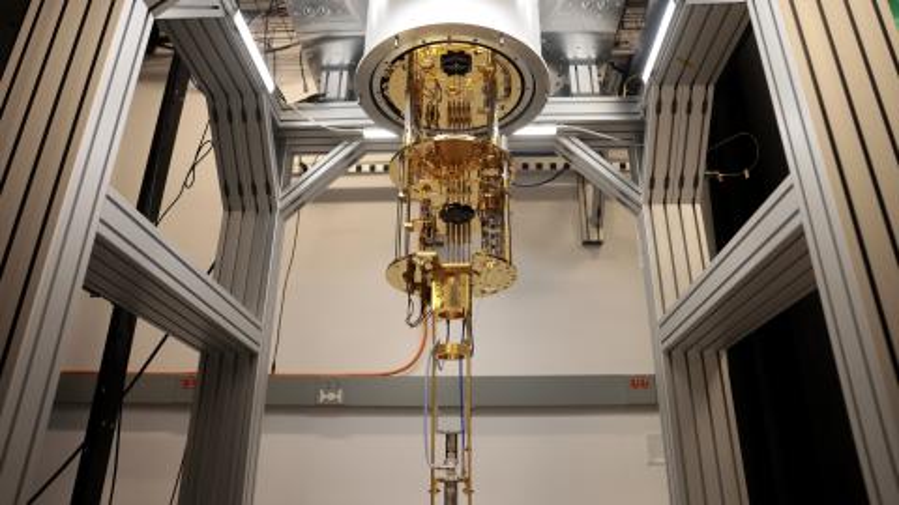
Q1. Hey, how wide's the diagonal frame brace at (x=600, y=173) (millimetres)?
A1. That'd be about 70 mm.

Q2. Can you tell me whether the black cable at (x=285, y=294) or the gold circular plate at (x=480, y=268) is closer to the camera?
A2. The gold circular plate, it seems.

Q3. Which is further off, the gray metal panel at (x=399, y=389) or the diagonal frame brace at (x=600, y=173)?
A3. I think the gray metal panel.

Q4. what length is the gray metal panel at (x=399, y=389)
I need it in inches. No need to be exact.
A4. About 76 in.

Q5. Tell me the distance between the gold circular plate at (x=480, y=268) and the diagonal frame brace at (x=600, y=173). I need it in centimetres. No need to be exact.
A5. Best guess: 58 cm.

